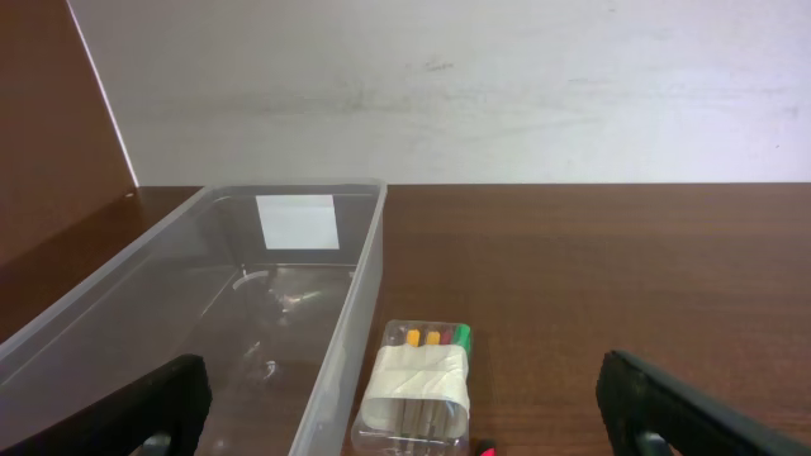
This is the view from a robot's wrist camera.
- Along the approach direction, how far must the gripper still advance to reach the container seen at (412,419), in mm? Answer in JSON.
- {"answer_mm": 118}
